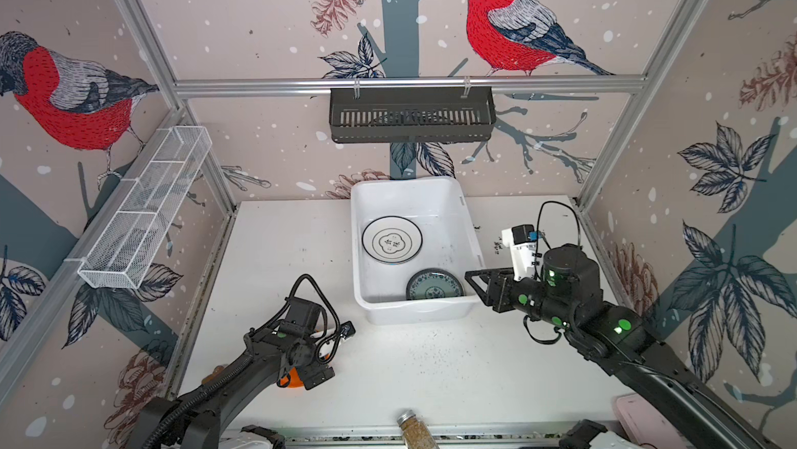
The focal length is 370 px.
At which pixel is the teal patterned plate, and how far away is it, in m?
(431, 283), 1.019 m
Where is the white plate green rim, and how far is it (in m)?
(387, 239), 1.111 m
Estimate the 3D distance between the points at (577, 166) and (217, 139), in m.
1.10
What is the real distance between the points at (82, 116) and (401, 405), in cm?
87.3
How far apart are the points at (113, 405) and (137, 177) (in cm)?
47.2
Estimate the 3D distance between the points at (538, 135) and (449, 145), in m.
0.26
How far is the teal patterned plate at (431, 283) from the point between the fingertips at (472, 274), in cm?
31.9
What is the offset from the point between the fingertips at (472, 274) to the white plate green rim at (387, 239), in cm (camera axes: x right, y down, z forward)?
-16.2, -6.2, 40.3
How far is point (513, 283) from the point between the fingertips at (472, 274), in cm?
10.4
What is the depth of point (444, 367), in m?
0.89
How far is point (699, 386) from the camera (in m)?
0.45
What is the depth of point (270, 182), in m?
1.22
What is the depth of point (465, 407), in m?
0.84
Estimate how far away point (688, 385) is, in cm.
44.0
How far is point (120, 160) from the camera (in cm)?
80.0
